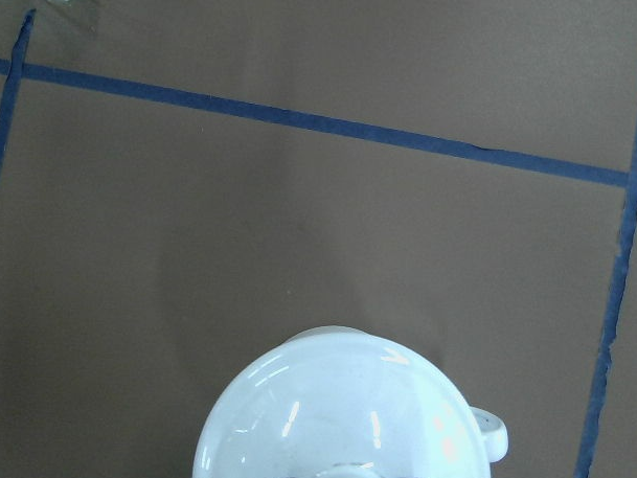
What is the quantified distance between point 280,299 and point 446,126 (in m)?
0.149

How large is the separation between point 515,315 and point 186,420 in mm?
212

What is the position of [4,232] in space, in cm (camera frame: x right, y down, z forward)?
(-19.8, -0.4, 30.4)

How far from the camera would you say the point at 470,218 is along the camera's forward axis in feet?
0.989

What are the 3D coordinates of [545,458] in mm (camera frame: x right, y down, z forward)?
(139, 134, 296)

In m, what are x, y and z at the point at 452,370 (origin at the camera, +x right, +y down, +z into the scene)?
(0.082, 0.081, 0.298)

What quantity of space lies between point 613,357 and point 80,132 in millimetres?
360

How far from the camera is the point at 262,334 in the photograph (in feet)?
0.985

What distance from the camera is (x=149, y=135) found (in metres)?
0.306

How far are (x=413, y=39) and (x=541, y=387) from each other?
0.229m

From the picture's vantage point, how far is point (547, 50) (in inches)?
12.03

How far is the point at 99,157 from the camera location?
306 millimetres

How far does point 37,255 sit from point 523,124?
0.314 metres

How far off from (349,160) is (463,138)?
72mm

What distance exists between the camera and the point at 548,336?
0.299 m

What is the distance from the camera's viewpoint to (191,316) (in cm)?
30.1

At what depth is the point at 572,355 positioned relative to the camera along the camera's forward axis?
29.8cm

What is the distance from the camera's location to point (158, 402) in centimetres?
29.9
